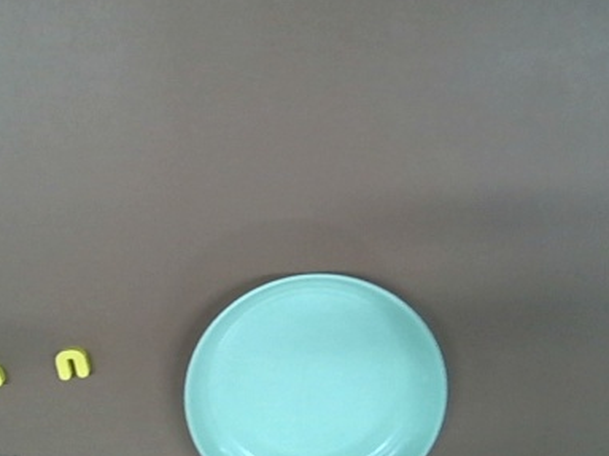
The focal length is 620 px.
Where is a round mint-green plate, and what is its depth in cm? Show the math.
Position in the image: (315, 377)
Opposite edges: (185, 393), (446, 393)
Apparent size = 446 − 185 = 261 px
Real size ≈ 19.9 cm
Distance = focal length × real size ÷ apparent size = 620 × 19.9 ÷ 261 = 47.3 cm
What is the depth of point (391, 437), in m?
0.49
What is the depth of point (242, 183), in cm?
45.7
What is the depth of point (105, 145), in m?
0.45
